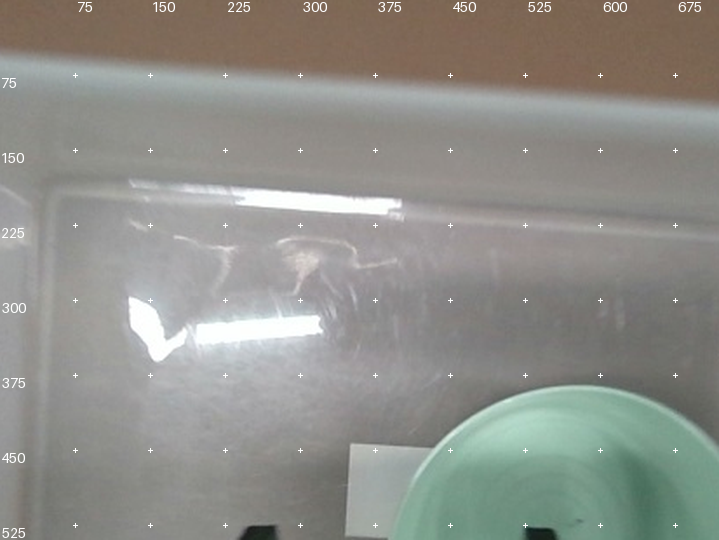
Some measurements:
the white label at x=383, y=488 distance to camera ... 0.25 metres
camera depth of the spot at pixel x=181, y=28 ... 0.27 metres
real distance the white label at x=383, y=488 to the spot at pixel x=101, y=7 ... 0.21 metres
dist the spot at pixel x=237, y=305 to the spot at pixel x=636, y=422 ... 0.15 metres
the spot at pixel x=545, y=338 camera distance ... 0.25 metres
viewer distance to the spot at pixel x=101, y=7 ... 0.27 metres
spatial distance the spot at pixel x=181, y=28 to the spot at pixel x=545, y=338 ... 0.18 metres
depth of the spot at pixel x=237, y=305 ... 0.26 metres
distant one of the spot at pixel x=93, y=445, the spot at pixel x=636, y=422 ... The spot at pixel x=93, y=445
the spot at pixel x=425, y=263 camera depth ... 0.25 metres
